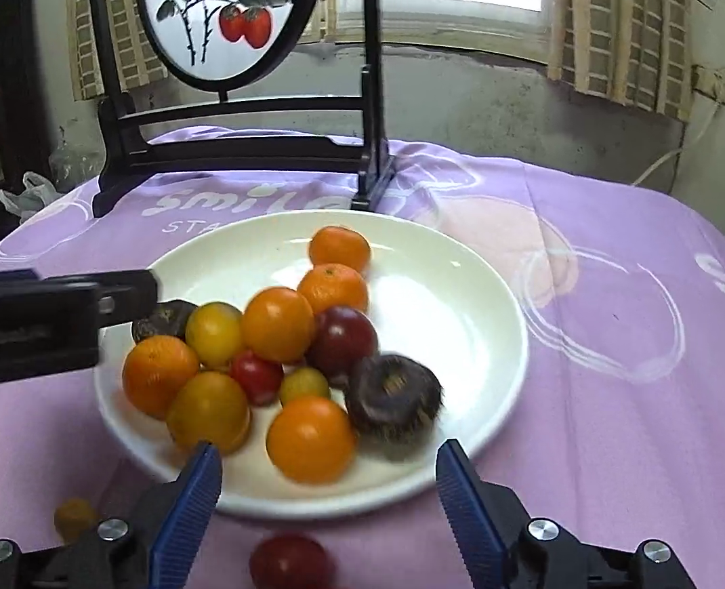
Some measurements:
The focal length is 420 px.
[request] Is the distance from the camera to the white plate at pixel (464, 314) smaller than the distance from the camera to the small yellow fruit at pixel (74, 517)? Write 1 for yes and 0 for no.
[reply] 0
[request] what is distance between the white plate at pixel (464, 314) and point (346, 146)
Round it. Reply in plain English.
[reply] Going straight from the white plate at pixel (464, 314) to point (346, 146) covers 24 cm.
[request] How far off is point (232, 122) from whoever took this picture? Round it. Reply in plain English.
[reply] Point (232, 122) appears at a camera distance of 108 cm.
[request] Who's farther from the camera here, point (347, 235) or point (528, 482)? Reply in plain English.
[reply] Between point (347, 235) and point (528, 482), the greater distance from the camera belongs to point (347, 235).
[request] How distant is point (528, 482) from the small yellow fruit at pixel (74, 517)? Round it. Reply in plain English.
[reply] In the real scene, the small yellow fruit at pixel (74, 517) and point (528, 482) are separated by 22 cm, point to point.
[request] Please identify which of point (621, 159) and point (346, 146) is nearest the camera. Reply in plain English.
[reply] From the camera's viewpoint, the closer of point (621, 159) and point (346, 146) is point (346, 146).
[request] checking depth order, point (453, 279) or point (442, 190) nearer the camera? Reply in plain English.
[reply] Of point (453, 279) and point (442, 190), the shallower in depth is point (453, 279).
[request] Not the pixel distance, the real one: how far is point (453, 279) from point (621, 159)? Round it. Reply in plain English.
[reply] In the real scene, point (453, 279) and point (621, 159) are separated by 90 cm, point to point.
